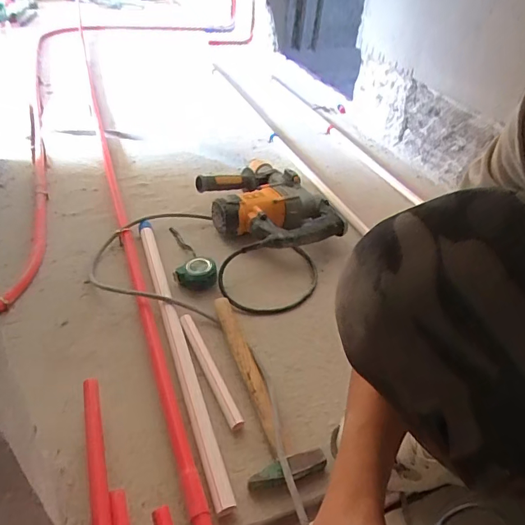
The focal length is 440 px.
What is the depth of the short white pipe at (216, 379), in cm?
65.7
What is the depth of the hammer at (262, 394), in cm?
64.5
